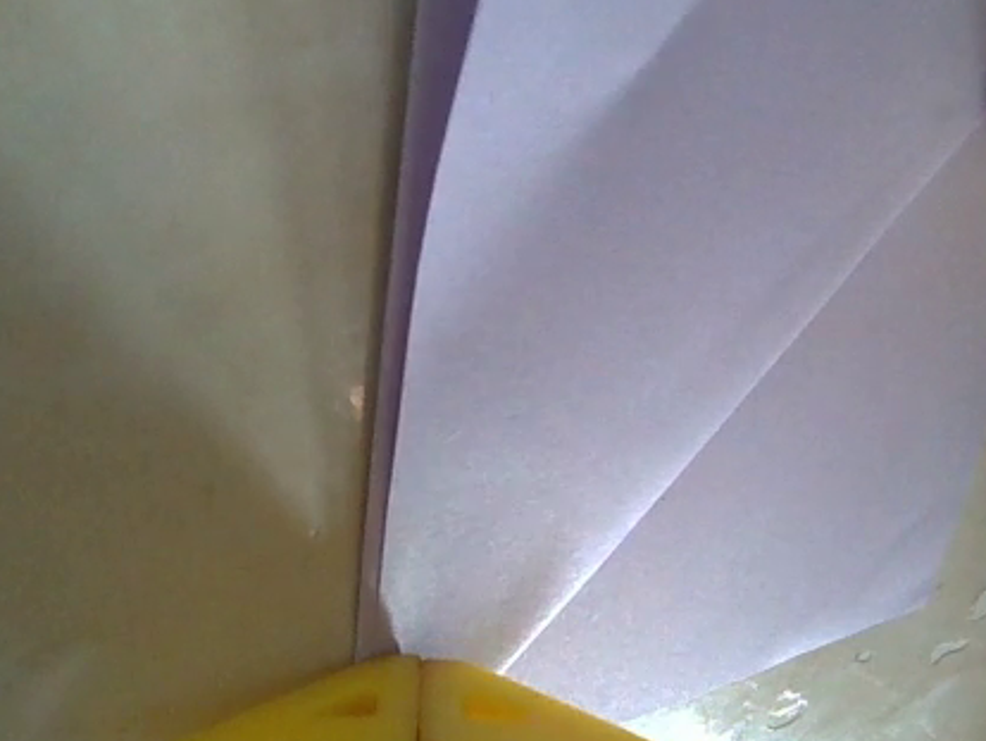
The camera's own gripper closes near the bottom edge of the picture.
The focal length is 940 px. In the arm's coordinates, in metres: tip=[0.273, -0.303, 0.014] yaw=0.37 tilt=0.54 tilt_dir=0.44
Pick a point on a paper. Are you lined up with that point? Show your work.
Paper: at (737, 237)
Where the gripper would land: (412, 699)
Error right in the image ~ 0.035 m
Error up in the image ~ 0.043 m
Image right, in the arm's axes = (cos(yaw), sin(yaw)) = (cos(0.37), sin(0.37)) = (0.932, 0.362)
Image up, in the arm's axes = (-sin(yaw), cos(yaw)) = (-0.362, 0.932)
Move = error right * image right + error up * image up = 0.035 * (0.932, 0.362) + 0.043 * (-0.362, 0.932) = (0.017, 0.053) m
Goal = tip + move = (0.273, -0.303) + (0.017, 0.053) = (0.290, -0.250) m
Distance to move = sqrt(0.017**2 + 0.053**2) = 0.056 m
Lined up (within 0.02 m)? 0.056 >= 0.02, so no
